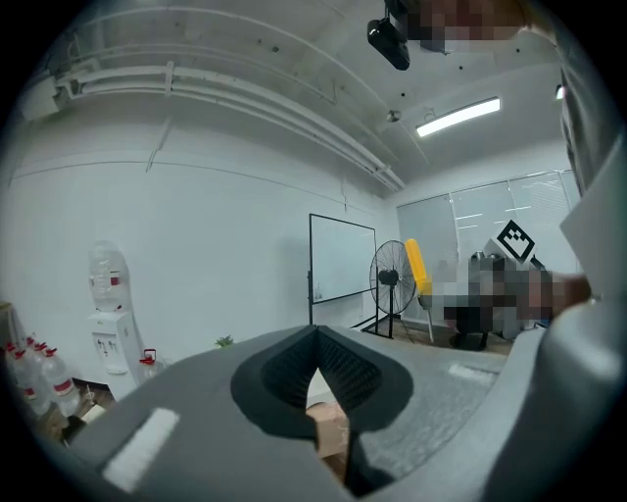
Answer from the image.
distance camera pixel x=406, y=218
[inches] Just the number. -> 99.5
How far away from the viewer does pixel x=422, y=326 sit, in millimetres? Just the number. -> 2069
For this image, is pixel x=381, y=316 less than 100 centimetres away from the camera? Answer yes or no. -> No.
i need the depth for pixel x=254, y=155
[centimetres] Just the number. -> 137.4
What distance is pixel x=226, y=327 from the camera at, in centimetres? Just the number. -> 109.7
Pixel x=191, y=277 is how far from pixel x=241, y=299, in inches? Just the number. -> 18.1
